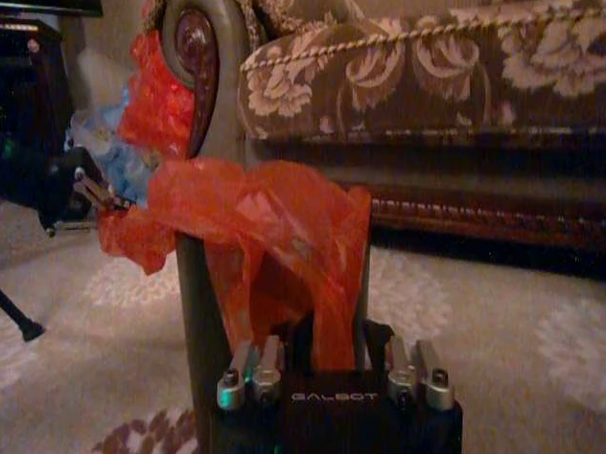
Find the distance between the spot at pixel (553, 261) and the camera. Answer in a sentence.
Measured from the camera, the spot at pixel (553, 261) is 840 mm away.
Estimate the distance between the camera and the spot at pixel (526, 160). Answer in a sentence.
The picture puts the spot at pixel (526, 160) at a depth of 710 mm.
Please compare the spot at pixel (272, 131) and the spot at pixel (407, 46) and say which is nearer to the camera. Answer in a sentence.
In this photo, of the spot at pixel (272, 131) and the spot at pixel (407, 46), the one closer to the camera is the spot at pixel (407, 46).
